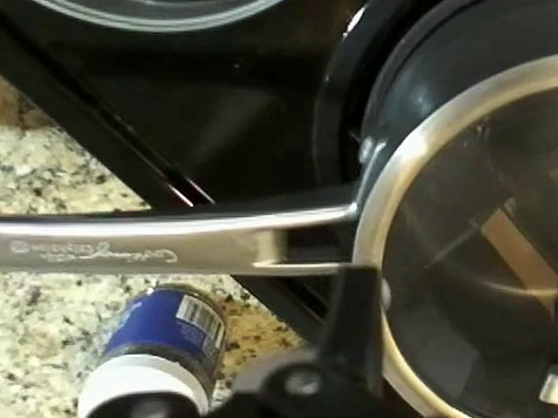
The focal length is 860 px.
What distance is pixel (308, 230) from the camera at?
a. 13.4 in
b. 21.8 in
a. 13.4 in
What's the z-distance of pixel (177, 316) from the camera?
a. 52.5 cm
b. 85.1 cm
a. 52.5 cm
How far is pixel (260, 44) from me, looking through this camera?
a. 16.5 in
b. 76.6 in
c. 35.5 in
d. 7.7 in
a. 16.5 in
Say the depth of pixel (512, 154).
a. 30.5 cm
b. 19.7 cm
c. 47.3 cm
a. 30.5 cm
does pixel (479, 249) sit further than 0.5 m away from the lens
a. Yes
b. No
b. No
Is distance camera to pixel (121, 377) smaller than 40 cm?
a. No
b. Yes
a. No
